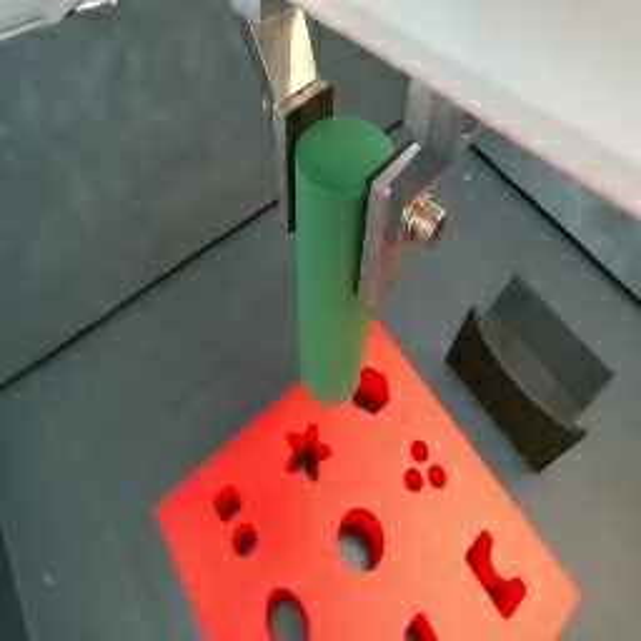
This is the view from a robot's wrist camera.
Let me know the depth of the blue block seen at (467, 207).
There isn't a blue block in this view.

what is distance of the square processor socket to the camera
This photo doesn't show any square processor socket.

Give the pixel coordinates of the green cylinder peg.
(329, 264)

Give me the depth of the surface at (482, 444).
38.3cm

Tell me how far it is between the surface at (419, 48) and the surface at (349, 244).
6.1cm

